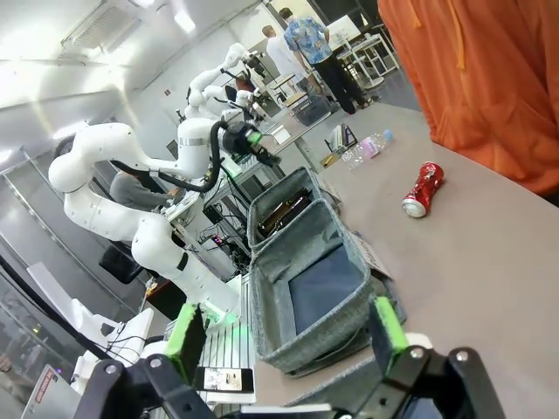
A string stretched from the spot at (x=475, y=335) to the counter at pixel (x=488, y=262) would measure 12.4 cm.
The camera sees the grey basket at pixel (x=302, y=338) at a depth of 41.5 cm.
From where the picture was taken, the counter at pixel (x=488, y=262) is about 40.0 cm away.
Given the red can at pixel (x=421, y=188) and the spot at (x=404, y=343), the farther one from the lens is the red can at pixel (x=421, y=188).
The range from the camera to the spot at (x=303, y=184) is 95.4 cm.
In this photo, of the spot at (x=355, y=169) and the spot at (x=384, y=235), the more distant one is the spot at (x=355, y=169).
